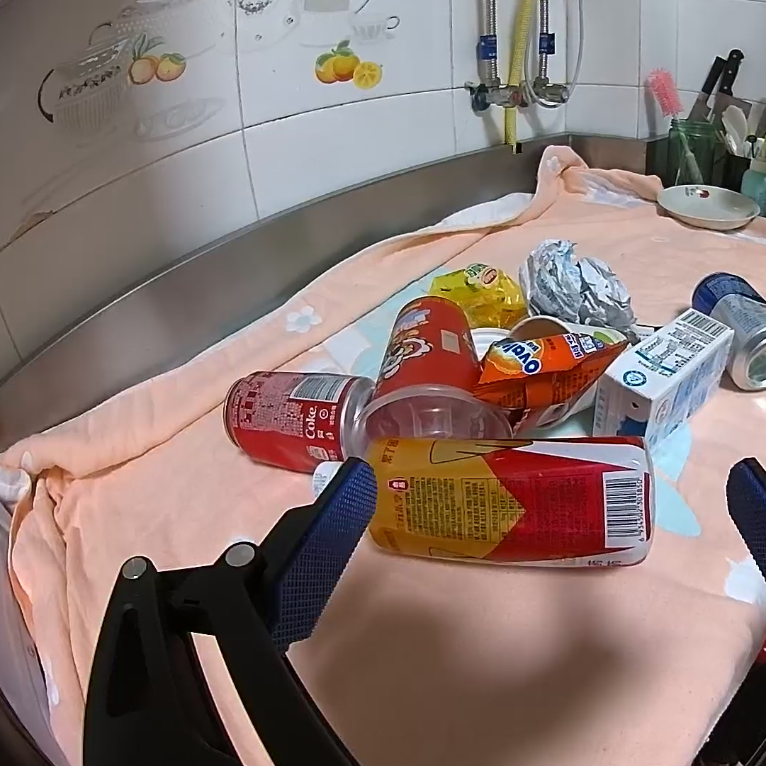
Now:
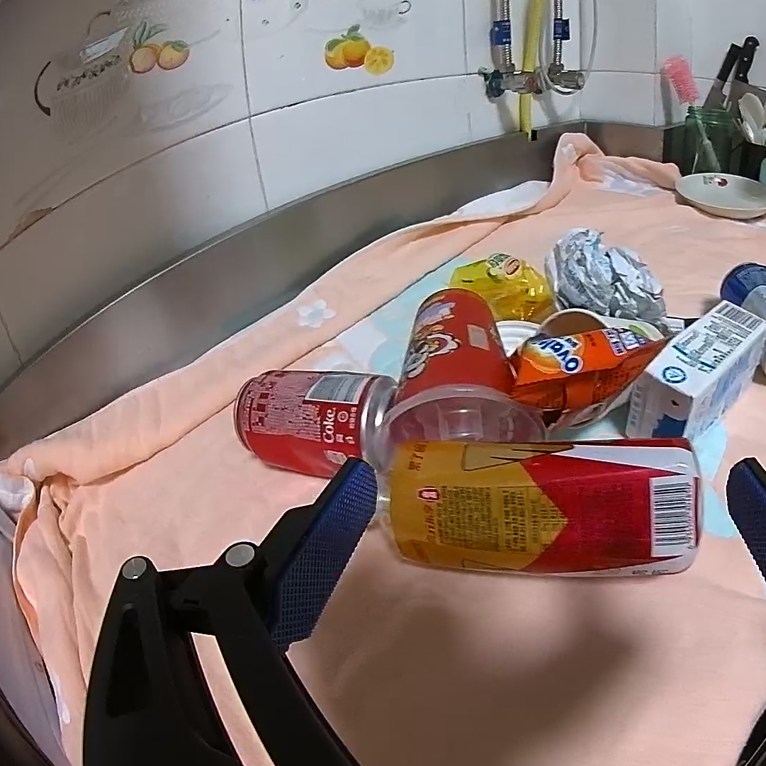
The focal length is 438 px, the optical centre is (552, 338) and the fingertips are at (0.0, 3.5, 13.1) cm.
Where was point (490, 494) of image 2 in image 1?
[454, 486]
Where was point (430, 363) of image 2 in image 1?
[404, 365]
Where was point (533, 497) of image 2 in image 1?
[493, 488]
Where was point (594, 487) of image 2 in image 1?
[550, 481]
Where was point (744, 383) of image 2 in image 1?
[710, 387]
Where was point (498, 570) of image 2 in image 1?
[462, 557]
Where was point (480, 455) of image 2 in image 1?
[446, 449]
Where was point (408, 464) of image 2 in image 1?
[381, 457]
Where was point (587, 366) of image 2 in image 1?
[546, 368]
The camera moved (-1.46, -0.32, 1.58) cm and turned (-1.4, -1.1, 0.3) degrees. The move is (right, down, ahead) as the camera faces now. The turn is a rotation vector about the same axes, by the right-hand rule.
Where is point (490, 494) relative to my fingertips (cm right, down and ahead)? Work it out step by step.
Same point in image 1: (454, 486)
Lens distortion: too large to triangulate
Depth ≈ 17.8 cm
Right of the camera ≈ -2.6 cm
Down from the camera ≈ 6.7 cm
From the fingertips = (right, down, depth) − fingertips = (-2.6, 6.7, 17.8) − (0.0, 3.5, 13.1) = (-2.6, 3.2, 4.7) cm
Is that point where the fingertips would close? no
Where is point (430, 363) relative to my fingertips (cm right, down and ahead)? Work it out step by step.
Same point in image 1: (404, 365)
Lens distortion: too large to triangulate
Depth ≈ 22.3 cm
Right of the camera ≈ -6.4 cm
Down from the camera ≈ 1.3 cm
From the fingertips = (right, down, depth) − fingertips = (-6.4, 1.3, 22.3) − (0.0, 3.5, 13.1) = (-6.4, -2.2, 9.2) cm
Is that point where the fingertips would close? no
